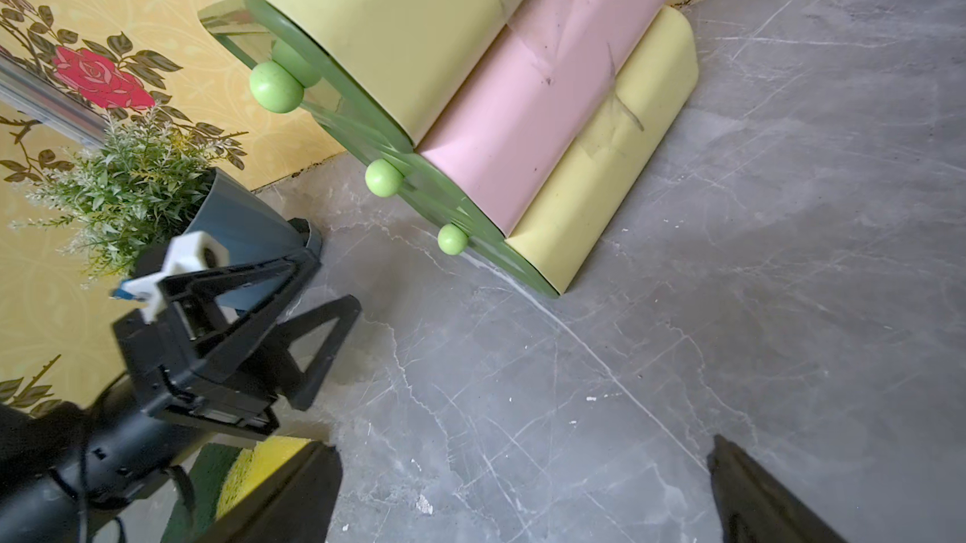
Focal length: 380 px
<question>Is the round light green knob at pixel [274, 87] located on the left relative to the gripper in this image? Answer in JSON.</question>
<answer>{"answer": true}</answer>
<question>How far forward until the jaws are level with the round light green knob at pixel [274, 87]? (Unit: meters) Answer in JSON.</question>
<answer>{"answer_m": 0.144}</answer>
